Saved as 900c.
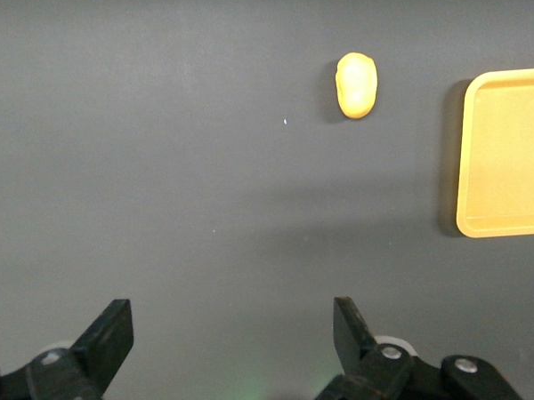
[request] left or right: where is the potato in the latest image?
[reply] Right
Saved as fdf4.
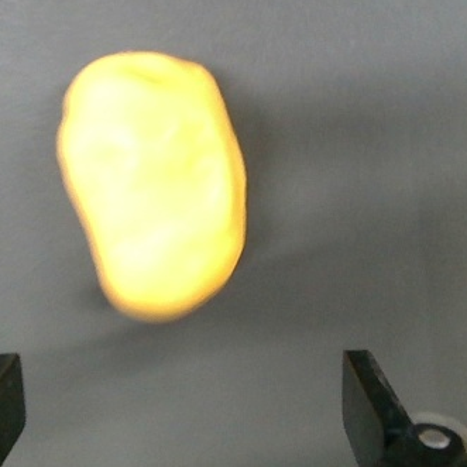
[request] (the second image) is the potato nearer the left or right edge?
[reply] Left
